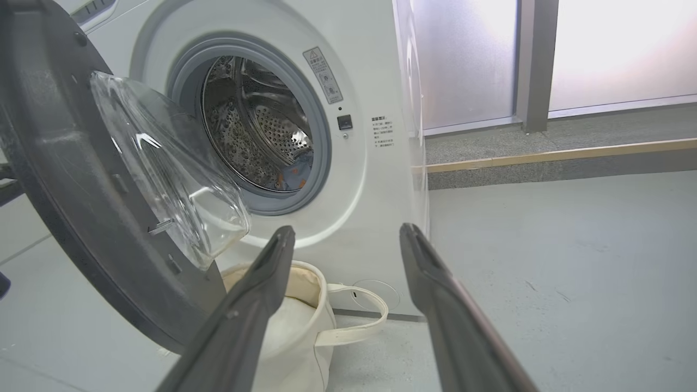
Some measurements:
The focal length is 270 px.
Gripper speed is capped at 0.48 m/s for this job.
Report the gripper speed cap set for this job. 0.48 m/s
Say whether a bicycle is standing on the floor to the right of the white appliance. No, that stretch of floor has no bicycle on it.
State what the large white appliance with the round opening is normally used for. Washing laundry
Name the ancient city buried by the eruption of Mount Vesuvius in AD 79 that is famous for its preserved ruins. Pompeii
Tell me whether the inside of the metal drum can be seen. Yes, it can
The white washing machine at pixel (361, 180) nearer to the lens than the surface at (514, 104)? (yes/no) Yes
